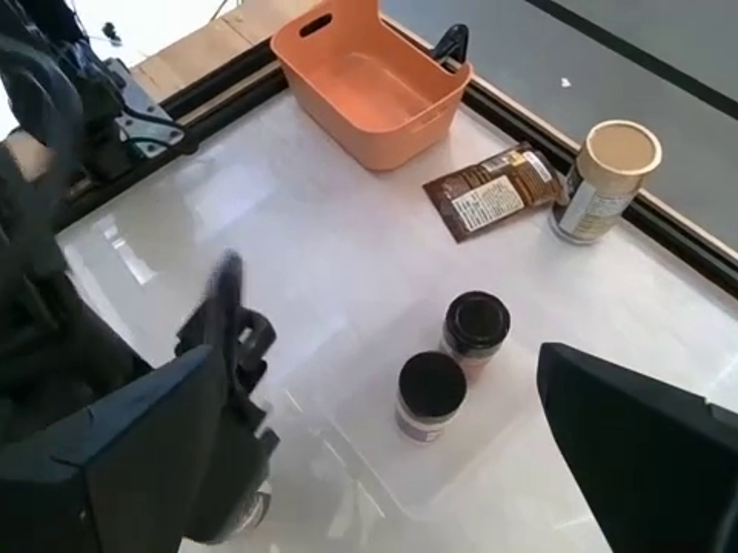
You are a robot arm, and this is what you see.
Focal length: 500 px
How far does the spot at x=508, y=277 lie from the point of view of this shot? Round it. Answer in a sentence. Seen from the camera, the spot at x=508, y=277 lies at a depth of 19 inches.
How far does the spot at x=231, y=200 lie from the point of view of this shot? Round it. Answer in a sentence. Seen from the camera, the spot at x=231, y=200 lies at a depth of 22 inches.
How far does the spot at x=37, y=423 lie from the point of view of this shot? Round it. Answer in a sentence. Seen from the camera, the spot at x=37, y=423 lies at a depth of 6 inches.
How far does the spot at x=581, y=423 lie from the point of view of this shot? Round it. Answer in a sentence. Seen from the camera, the spot at x=581, y=423 lies at a depth of 4 inches.
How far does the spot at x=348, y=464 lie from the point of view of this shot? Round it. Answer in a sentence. Seen from the camera, the spot at x=348, y=464 lies at a depth of 16 inches.
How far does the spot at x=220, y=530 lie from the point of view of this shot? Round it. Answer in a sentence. Seen from the camera, the spot at x=220, y=530 lies at a depth of 8 inches.
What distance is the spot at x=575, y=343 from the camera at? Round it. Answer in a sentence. From where the picture was taken, the spot at x=575, y=343 is about 18 inches away.
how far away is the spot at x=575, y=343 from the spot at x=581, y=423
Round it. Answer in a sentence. Measured in 3D, the distance from the spot at x=581, y=423 to the spot at x=575, y=343 is 16 inches.
